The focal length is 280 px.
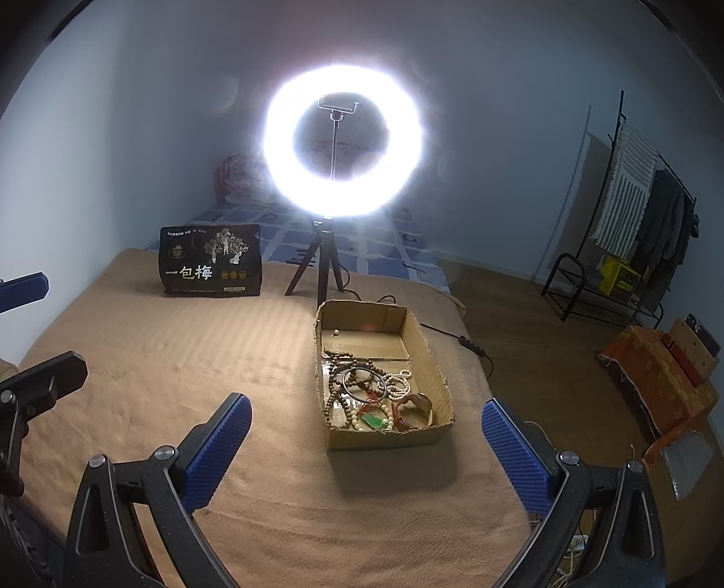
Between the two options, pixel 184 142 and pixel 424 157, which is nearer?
pixel 184 142

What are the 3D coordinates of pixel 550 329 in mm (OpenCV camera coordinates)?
(1090, 88, 1368)

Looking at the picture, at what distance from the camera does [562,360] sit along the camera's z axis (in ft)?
3.734

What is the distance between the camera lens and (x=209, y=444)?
72 millimetres

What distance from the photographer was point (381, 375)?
44.8 centimetres

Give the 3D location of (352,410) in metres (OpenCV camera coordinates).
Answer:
(-0.016, 0.135, 0.372)

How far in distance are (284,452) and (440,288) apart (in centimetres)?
62.1

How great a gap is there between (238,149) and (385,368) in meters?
1.185

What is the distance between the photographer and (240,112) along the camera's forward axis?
1067 mm

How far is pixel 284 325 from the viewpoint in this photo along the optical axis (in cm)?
51.9

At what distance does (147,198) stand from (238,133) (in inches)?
29.38

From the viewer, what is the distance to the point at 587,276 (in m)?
1.426

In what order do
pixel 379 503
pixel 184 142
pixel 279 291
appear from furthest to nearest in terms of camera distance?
pixel 184 142
pixel 279 291
pixel 379 503

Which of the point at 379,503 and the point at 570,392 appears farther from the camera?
the point at 570,392

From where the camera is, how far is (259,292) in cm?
58.2

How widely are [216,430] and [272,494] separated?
256 millimetres

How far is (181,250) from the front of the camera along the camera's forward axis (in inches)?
19.18

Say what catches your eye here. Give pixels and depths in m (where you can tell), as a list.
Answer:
- open cardboard box (435, 358)
- small tripod (323, 251): 0.521 m
- black snack bag (211, 263): 0.517 m
